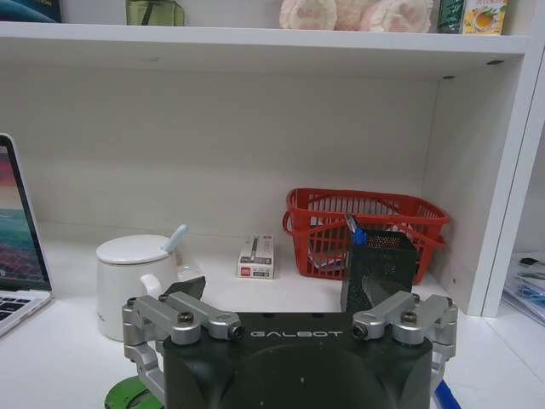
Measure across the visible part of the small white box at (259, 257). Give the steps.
Physical size ≈ 5.9 cm
Opposite edges: (238, 257), (274, 257)
Size in the image = 274 − 238 = 36 px
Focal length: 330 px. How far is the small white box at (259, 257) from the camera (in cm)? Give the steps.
Depth = focal length × physical size ÷ size in the image = 330 × 5.9 ÷ 36 = 54.1 cm
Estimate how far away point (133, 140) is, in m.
0.675
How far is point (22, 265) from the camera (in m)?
0.415
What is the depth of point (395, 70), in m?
0.507
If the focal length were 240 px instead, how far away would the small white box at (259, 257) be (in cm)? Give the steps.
Depth = focal length × physical size ÷ size in the image = 240 × 5.9 ÷ 36 = 39.3 cm
